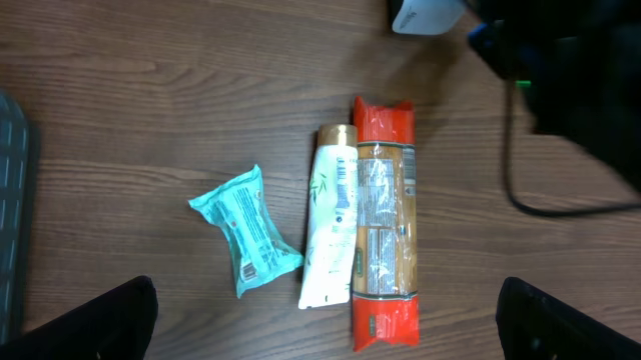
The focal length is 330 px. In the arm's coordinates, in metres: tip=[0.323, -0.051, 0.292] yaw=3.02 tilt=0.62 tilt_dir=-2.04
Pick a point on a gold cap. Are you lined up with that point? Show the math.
Gold cap: at (335, 134)
Where the gripper would land if it went straight down: (261, 239)
Gap right in the picture ~ 0.078 m
Gap up in the picture ~ 0.120 m
Picture right, in the arm's axes = (cos(yaw), sin(yaw)) = (cos(3.02), sin(3.02)) = (-0.993, 0.121)
Picture up, in the arm's axes = (-sin(yaw), cos(yaw)) = (-0.121, -0.993)
Move = gap right * picture right + gap up * picture up = 0.078 * (-0.993, 0.121) + 0.120 * (-0.121, -0.993) = (-0.092, -0.110) m
Goal = tip + move = (0.323, -0.051) + (-0.092, -0.110) = (0.231, -0.161) m
Distance to move = sqrt((-0.092)**2 + (-0.110)**2) = 0.143 m
Lined up (within 0.02 m)? 0.143 >= 0.02, so no
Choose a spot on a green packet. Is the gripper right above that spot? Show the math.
Green packet: at (232, 206)
Where the gripper would land if it went straight down: (261, 239)
Gap right in the picture ~ -0.032 m
Gap up in the picture ~ 0.035 m
Picture right, in the arm's axes = (cos(yaw), sin(yaw)) = (cos(3.02), sin(3.02)) = (-0.993, 0.121)
Picture up, in the arm's axes = (-sin(yaw), cos(yaw)) = (-0.121, -0.993)
Move = gap right * picture right + gap up * picture up = -0.032 * (-0.993, 0.121) + 0.035 * (-0.121, -0.993) = (0.028, -0.039) m
Goal = tip + move = (0.323, -0.051) + (0.028, -0.039) = (0.351, -0.090) m
Distance to move = sqrt(0.028**2 + (-0.039)**2) = 0.048 m
Lined up (within 0.02 m)? 0.048 >= 0.02, so no
